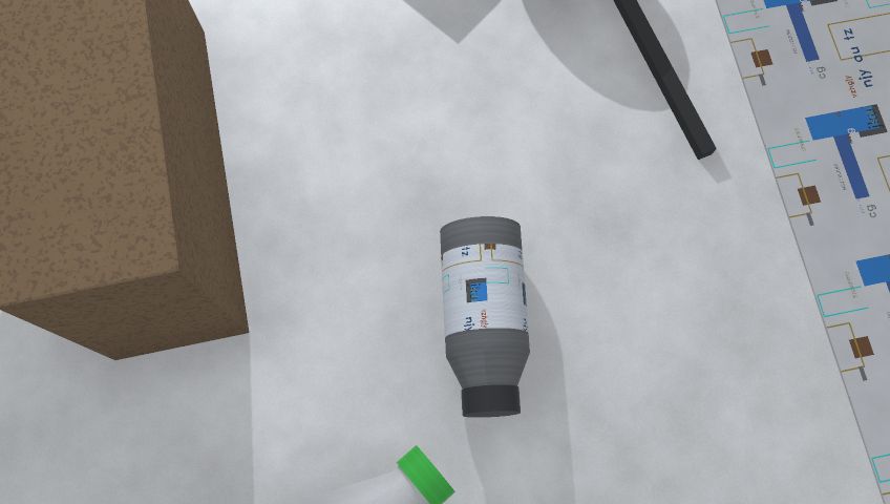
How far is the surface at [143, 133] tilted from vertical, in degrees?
90
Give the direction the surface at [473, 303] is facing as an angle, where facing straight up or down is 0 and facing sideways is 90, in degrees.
18
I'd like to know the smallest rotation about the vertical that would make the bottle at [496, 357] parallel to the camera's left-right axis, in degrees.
87
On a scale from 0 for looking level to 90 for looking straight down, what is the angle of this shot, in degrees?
73
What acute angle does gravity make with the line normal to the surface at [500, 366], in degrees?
29
